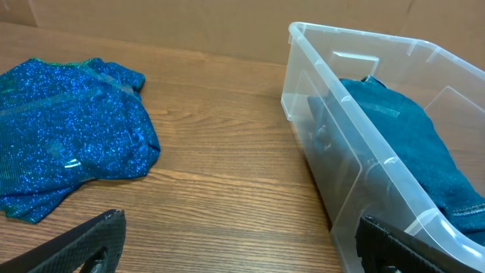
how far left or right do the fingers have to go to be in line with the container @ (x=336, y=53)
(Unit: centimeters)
Right: 16.3 centimeters.
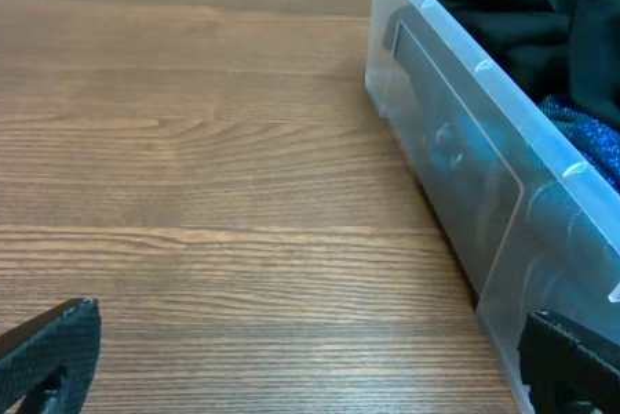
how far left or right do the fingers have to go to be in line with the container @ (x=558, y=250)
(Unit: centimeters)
Right: 10.5 centimeters.
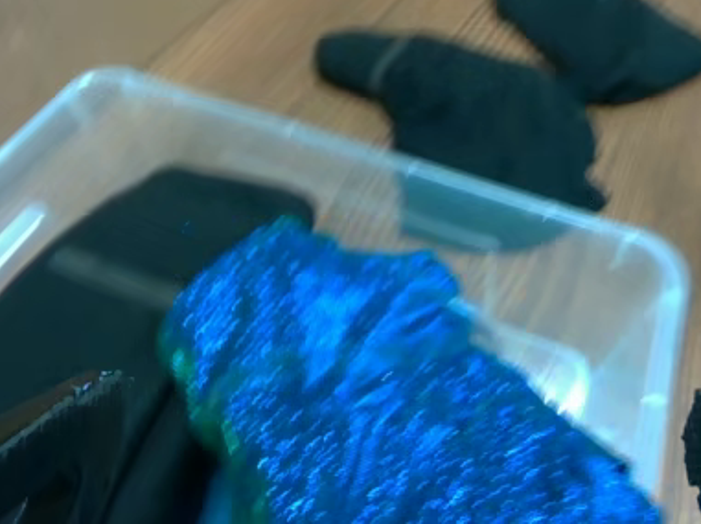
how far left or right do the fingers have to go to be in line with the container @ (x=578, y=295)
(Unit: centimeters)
Right: 10.0 centimeters.
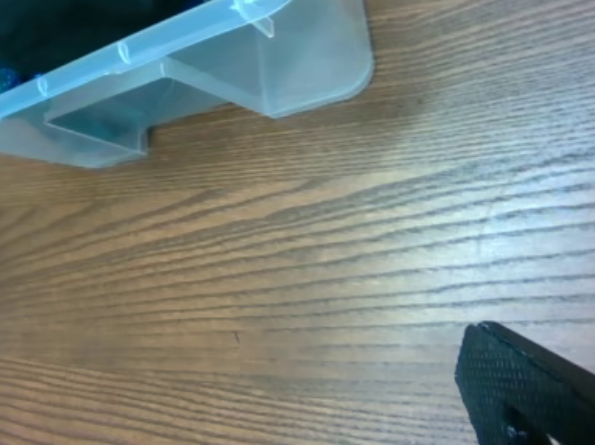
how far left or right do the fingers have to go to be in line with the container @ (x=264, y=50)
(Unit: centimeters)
Right: 1.8 centimeters.
